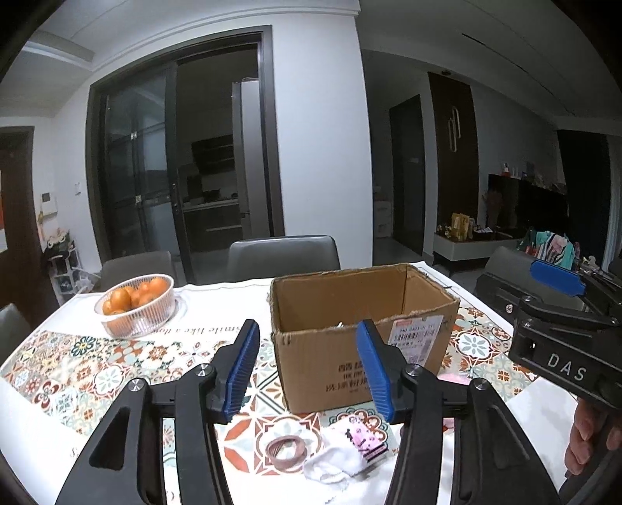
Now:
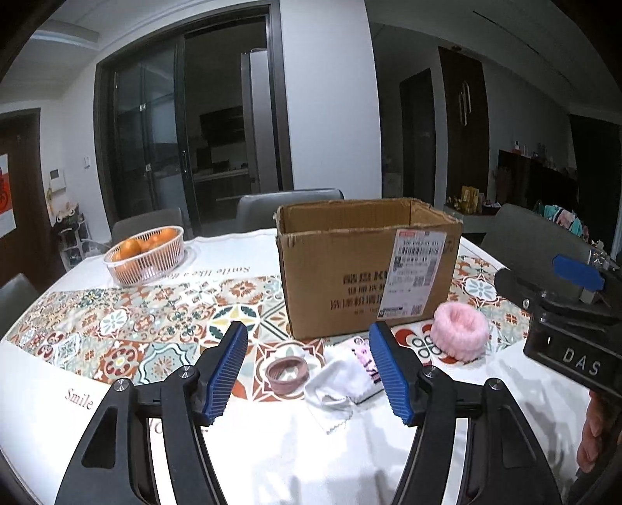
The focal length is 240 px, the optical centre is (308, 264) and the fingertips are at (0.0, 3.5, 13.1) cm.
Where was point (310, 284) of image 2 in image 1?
[306, 375]
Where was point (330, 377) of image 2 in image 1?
[327, 456]
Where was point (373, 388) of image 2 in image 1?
[367, 465]
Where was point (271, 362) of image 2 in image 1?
[270, 441]
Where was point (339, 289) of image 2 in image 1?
[334, 376]
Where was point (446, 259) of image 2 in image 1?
[441, 337]
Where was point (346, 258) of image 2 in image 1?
[342, 350]
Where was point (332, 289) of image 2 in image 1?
[327, 377]
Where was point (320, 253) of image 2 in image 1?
[316, 349]
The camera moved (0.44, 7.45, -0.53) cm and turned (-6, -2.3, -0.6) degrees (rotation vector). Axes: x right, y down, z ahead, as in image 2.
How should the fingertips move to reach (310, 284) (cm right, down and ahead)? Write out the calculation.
Match in image 1: (306, 375)
Lens distortion: too large to triangulate
Depth by eye ~ 26.8 cm
Right of the camera = (x - centre x) * depth / focal length = (310 - 308) * 26.8 / 240 = 0.2 cm
Down from the camera = (y - centre y) * depth / focal length = (284 - 264) * 26.8 / 240 = 2.2 cm
From the fingertips = (right, down, depth) - fingertips = (0.2, 2.2, 26.8) - (0.0, 3.5, 13.1) = (0.2, -1.3, 13.7) cm
Between the fingers? no
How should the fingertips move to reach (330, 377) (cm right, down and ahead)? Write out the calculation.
Match in image 1: (327, 456)
Lens distortion: too large to triangulate
Depth by eye ~ 21.9 cm
Right of the camera ~ 2.2 cm
Down from the camera ~ 11.3 cm
From the fingertips = (right, down, depth) - fingertips = (2.2, 11.3, 21.9) - (0.0, 3.5, 13.1) = (2.2, 7.8, 8.8) cm
Between the fingers? no
